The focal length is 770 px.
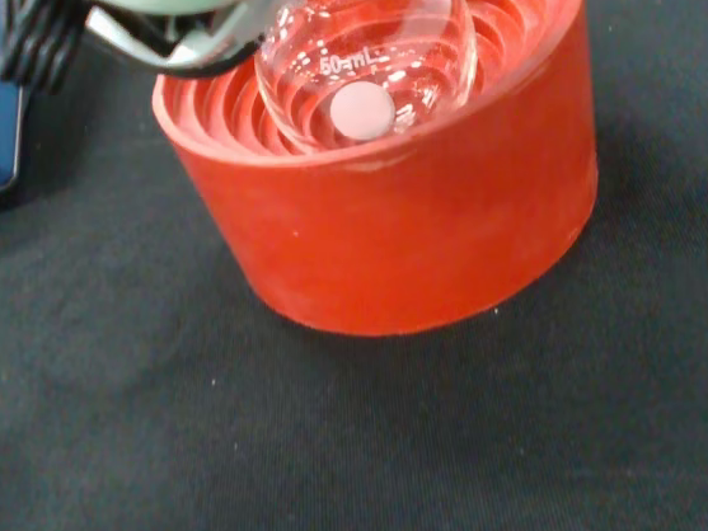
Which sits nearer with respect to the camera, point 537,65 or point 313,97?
point 537,65

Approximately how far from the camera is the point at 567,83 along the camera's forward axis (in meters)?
0.151

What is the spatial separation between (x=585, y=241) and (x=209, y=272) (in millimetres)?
95

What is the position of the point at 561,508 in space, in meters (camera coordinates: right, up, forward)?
(0.036, -0.042, 0.135)

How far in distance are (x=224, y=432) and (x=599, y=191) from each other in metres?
0.103

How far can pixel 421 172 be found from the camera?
0.141 metres

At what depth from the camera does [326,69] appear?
0.165m

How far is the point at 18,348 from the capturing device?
204 millimetres

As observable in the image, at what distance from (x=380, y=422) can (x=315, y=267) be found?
0.034m

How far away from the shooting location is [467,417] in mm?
152

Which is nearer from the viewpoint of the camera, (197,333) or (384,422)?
(384,422)

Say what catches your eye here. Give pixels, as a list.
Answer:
- clear flask [367, 50]

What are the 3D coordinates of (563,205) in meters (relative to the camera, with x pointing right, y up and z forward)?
(0.044, 0.013, 0.167)

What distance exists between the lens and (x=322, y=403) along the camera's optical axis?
16.4cm

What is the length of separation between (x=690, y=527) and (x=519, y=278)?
2.36 inches

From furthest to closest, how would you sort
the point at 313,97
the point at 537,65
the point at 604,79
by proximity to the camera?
1. the point at 604,79
2. the point at 313,97
3. the point at 537,65

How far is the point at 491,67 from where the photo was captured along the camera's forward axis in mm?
174

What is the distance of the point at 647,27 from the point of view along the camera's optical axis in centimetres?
22.7
